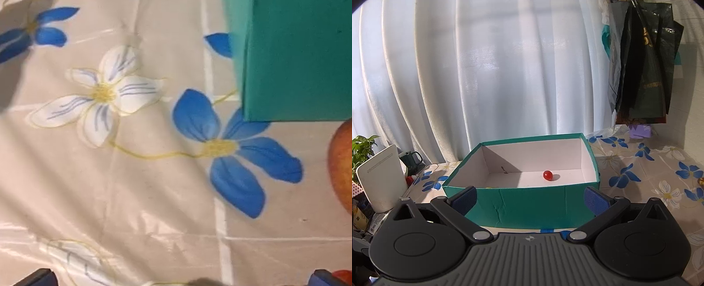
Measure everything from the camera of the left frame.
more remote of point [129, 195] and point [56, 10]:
Point [56, 10].
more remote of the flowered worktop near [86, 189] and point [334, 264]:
The flowered worktop near [86, 189].
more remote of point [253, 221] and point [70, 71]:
Point [70, 71].
